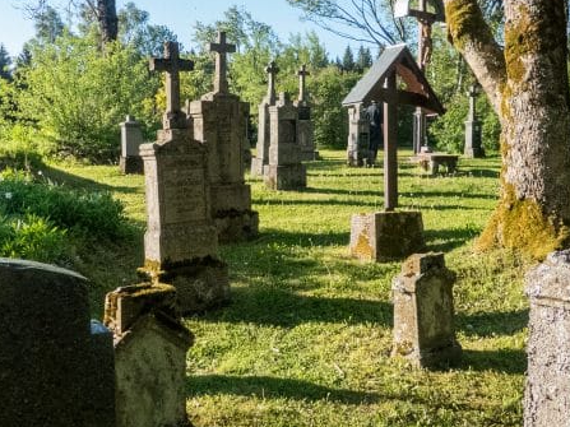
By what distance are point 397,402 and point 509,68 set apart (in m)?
4.28

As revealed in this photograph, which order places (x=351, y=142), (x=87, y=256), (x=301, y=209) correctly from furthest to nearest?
(x=351, y=142), (x=301, y=209), (x=87, y=256)

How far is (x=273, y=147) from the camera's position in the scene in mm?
15645

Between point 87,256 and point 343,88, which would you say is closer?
point 87,256

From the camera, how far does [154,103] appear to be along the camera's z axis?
107ft

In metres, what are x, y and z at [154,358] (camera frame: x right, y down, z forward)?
(-0.76, 0.85, 3.89)

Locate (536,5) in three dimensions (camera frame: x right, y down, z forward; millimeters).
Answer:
(2669, -2207, 7078)

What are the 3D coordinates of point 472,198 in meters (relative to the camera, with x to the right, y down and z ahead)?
(3.93, -0.32, 13.93)

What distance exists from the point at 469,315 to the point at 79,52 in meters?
21.8

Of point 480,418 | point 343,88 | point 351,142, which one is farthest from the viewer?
point 343,88

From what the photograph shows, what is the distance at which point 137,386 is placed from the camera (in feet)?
12.6

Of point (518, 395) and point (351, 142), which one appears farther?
point (351, 142)

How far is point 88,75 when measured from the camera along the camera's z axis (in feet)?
76.6

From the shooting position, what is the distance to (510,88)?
7229 millimetres

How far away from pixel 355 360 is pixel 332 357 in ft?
0.68

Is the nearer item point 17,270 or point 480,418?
point 17,270

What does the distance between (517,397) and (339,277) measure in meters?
3.44

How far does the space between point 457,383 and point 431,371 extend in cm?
26

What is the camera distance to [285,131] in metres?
15.7

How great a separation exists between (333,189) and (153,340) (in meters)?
11.9

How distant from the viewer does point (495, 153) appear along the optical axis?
27.3m

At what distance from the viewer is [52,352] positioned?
2411 millimetres

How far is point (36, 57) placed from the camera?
2493cm
